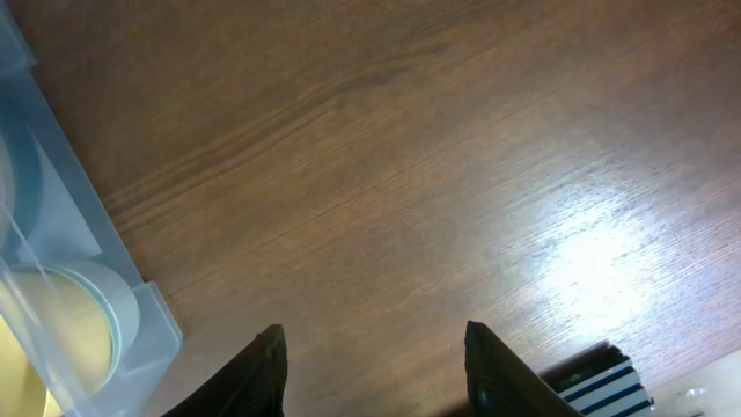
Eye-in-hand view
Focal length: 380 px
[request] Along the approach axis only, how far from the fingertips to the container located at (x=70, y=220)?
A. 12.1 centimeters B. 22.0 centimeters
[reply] B. 22.0 centimeters
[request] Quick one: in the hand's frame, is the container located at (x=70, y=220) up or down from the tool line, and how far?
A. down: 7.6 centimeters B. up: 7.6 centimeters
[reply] A. down: 7.6 centimeters
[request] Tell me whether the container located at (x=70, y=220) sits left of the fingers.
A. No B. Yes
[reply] B. Yes
